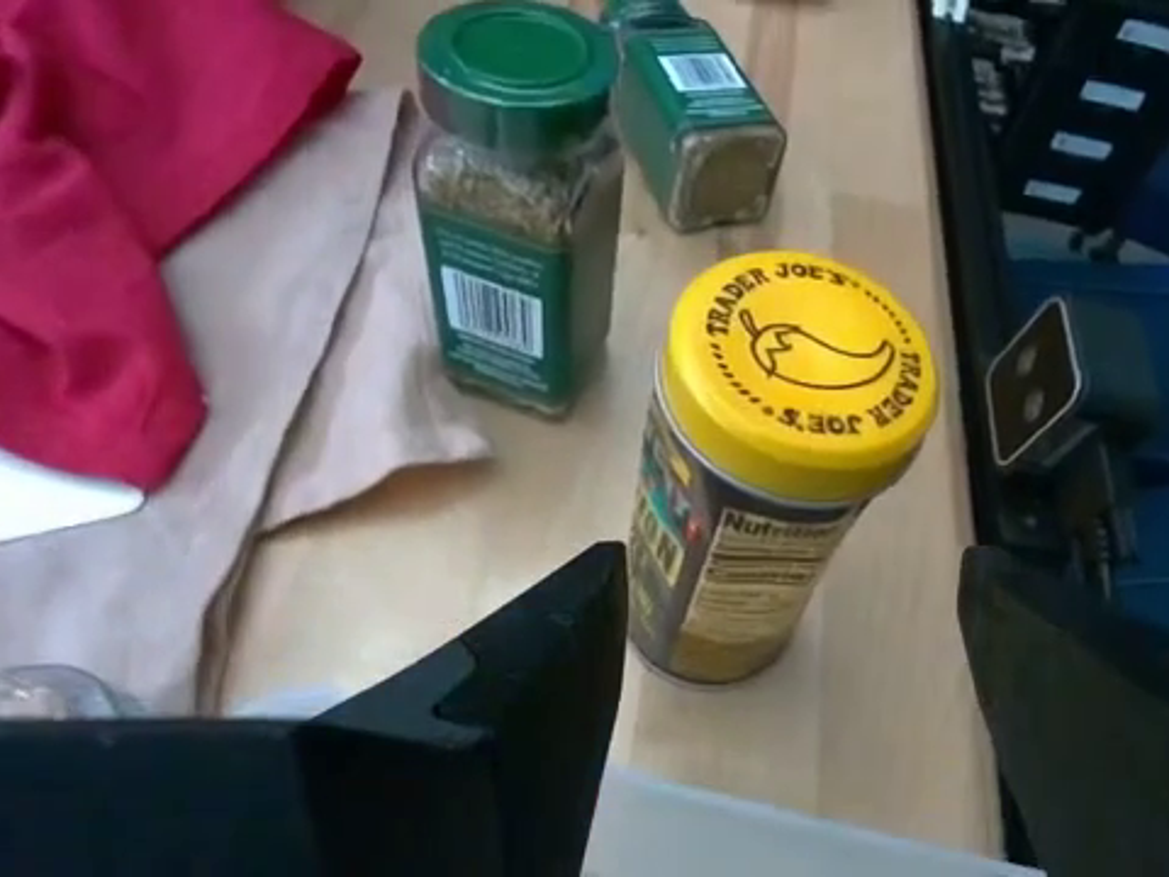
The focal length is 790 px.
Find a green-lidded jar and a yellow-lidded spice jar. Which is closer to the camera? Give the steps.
Green-lidded jar: pixel (519, 149), depth ≈ 17.3 cm
Yellow-lidded spice jar: pixel (797, 386), depth ≈ 12.9 cm
Compare the depths: 12.9 < 17.3
Closer: yellow-lidded spice jar
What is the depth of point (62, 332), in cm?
21.4
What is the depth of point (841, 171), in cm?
35.6
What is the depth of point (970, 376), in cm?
28.8
